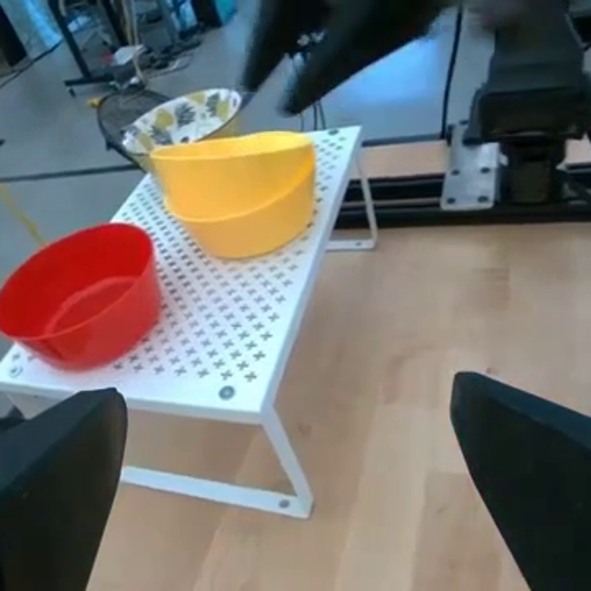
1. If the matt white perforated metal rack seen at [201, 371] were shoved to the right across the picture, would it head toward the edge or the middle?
the middle
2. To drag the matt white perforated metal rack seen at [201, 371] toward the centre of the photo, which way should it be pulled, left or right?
right
